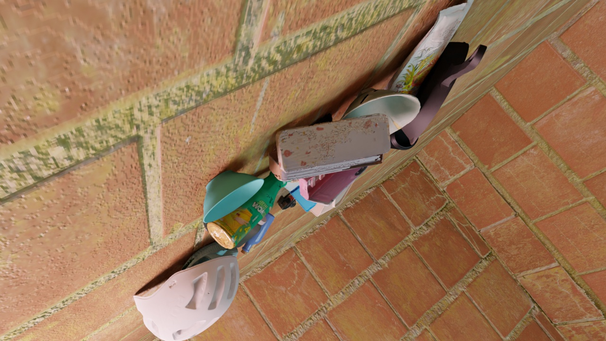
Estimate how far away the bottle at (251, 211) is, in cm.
84.9
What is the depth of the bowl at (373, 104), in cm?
83.8
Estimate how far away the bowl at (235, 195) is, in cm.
73.4
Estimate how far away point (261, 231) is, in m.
1.178
